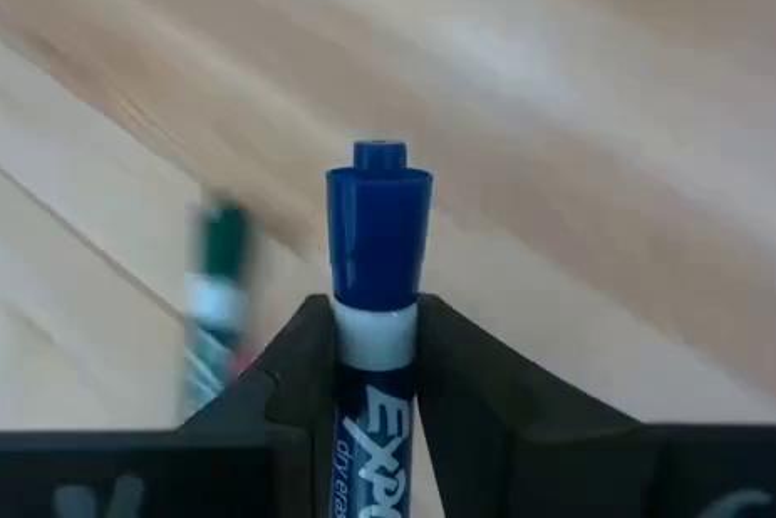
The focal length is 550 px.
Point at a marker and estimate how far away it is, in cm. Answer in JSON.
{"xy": [215, 290], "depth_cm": 18.8}
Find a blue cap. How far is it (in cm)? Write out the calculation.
Position in the image: (376, 190)
Endpoints: (379, 141), (379, 309)
Size in pixels = 309 − 141 = 168 px
Physical size ≈ 2.8 cm
Depth = focal length × physical size / size in pixels = 550 × 2.8 / 168 = 9.2 cm
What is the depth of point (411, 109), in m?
0.17
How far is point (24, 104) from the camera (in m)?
0.22
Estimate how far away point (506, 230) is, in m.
0.17
